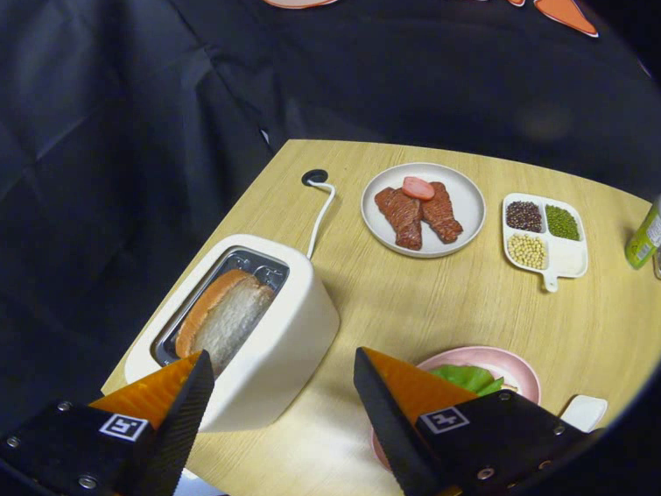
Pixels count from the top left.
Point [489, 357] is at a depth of 28.1 centimetres.
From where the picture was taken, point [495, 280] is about 36.9 centimetres away.
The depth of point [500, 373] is 27.4 centimetres.
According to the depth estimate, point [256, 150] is 95.5 centimetres from the camera.
